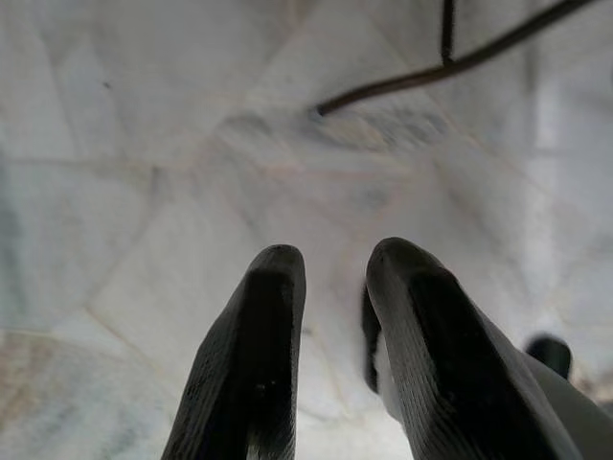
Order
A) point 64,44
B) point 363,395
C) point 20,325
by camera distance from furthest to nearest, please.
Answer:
point 64,44
point 20,325
point 363,395

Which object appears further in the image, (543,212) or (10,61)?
(10,61)

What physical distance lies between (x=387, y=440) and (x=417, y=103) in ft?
1.905

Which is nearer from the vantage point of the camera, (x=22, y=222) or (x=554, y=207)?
(x=554, y=207)

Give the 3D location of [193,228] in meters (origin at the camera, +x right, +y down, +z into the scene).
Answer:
(-0.210, -0.001, 0.701)

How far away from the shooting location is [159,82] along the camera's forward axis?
31.65 inches

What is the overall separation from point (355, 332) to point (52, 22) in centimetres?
90.1

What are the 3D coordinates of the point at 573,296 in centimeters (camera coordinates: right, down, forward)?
(43.8, 11.3, 65.0)

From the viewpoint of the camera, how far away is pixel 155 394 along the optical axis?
683 millimetres

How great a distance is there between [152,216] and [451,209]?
53.7 cm

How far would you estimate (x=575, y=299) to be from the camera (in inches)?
25.54

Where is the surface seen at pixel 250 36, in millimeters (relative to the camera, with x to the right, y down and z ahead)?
(-125, -395, 800)

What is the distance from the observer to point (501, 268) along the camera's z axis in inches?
26.01

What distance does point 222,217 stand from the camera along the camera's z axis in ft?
2.287

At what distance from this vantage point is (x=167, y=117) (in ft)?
2.551

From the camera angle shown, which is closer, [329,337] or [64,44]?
[329,337]

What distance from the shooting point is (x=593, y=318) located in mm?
644

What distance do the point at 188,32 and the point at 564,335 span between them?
921 mm

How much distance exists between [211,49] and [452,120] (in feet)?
1.660

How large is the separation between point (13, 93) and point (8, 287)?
412 mm

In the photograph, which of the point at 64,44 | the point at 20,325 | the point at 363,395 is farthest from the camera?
the point at 64,44

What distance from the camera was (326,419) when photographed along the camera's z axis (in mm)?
655

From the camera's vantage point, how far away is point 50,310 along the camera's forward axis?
73.5 centimetres
